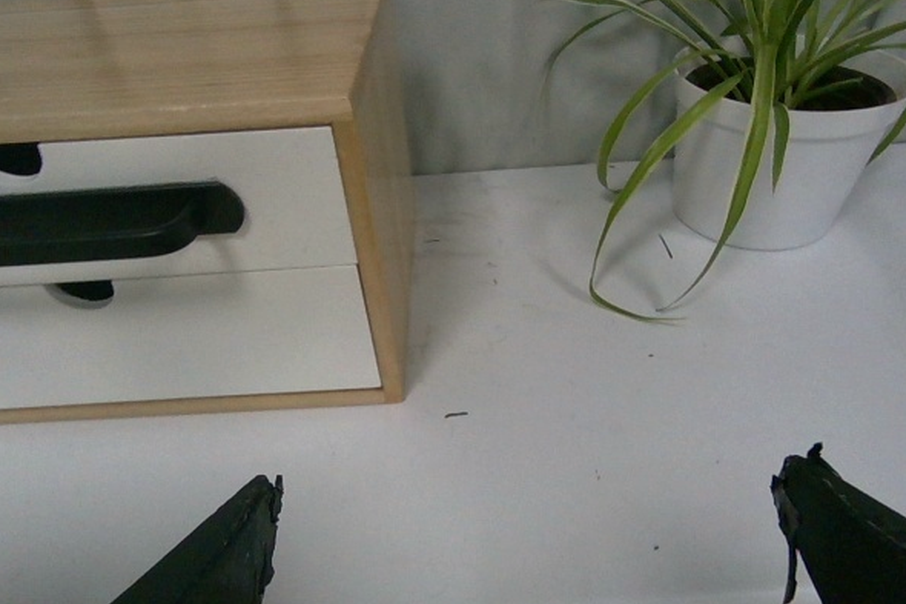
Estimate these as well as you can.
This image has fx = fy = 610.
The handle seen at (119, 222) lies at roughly 29.6 cm from the camera.
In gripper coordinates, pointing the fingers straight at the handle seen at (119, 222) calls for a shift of 17.1 cm to the left and 2.8 cm down.
